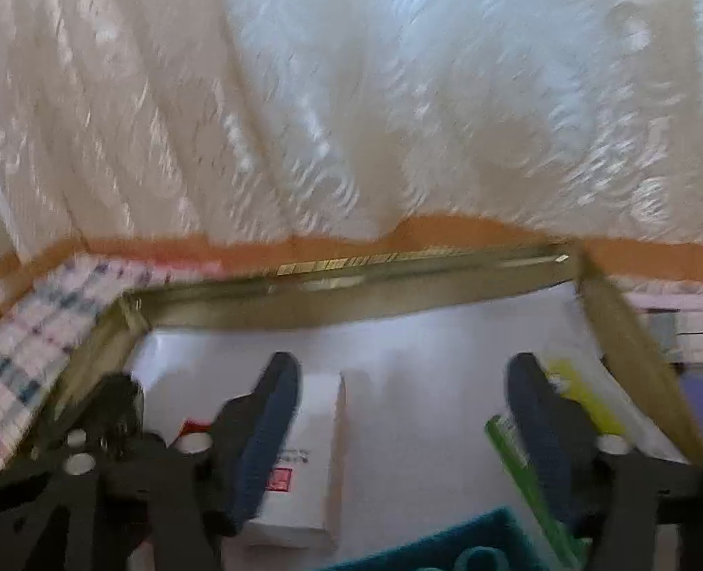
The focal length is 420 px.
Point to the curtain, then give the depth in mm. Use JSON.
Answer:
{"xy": [396, 54], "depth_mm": 226}

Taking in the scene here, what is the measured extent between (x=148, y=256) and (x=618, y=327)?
0.405 m

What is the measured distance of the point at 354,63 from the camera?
22.3 cm

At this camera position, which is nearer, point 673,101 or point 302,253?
point 673,101

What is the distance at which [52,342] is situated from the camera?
0.313 meters

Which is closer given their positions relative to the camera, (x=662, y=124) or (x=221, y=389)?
(x=662, y=124)

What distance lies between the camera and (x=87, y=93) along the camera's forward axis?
11.60 inches

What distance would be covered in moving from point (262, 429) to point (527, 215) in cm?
21.5

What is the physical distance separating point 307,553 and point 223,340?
150 millimetres

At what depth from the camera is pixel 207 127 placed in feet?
0.875

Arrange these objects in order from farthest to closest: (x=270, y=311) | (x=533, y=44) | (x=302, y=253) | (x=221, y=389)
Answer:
(x=302, y=253) → (x=270, y=311) → (x=221, y=389) → (x=533, y=44)

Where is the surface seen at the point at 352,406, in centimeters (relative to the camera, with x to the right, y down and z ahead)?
(0.0, 6.1, 20.5)

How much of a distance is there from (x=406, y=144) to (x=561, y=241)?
0.386 ft

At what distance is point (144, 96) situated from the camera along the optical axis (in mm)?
284

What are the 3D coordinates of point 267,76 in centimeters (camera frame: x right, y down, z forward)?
(-5.2, -12.0, 22.0)

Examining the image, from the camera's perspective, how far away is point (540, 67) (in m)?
0.182

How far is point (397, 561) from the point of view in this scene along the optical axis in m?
0.102

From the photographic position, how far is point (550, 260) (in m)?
0.213
